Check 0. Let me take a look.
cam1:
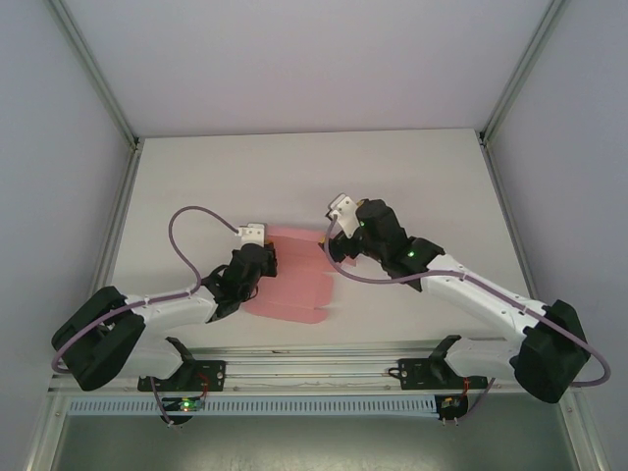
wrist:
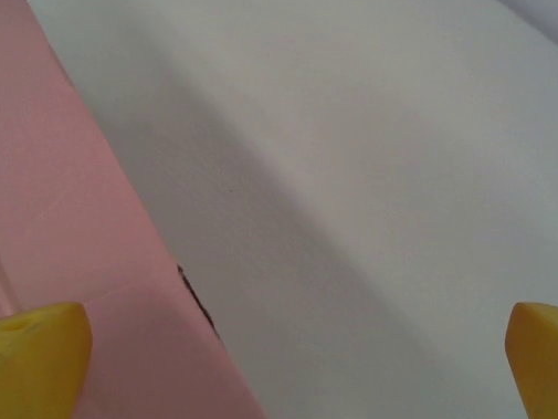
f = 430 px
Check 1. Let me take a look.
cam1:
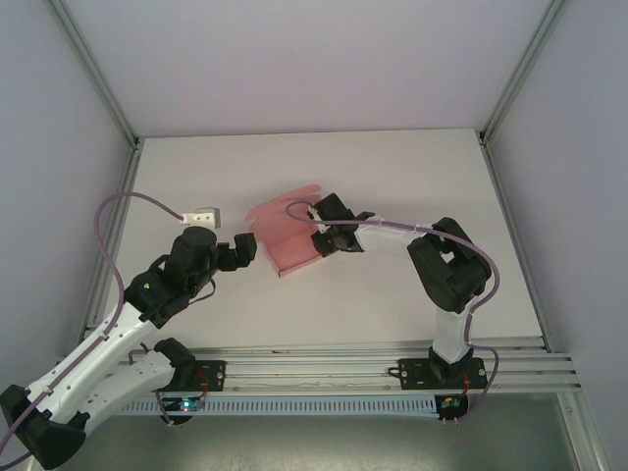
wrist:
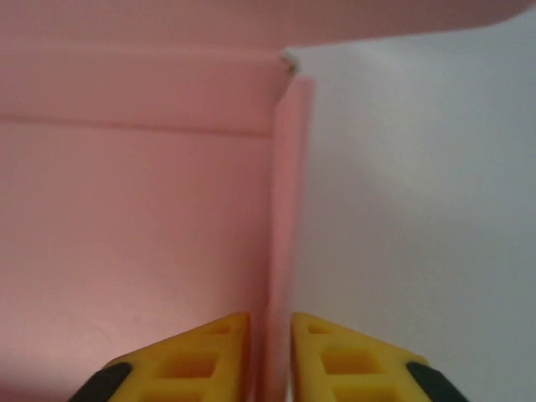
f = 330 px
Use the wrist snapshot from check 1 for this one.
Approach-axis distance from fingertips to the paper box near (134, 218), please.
Approximately 0.028 m.
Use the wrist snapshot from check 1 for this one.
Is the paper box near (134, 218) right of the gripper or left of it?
Left.
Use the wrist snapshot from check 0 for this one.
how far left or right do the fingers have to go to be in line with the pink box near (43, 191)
Left 0.076 m.
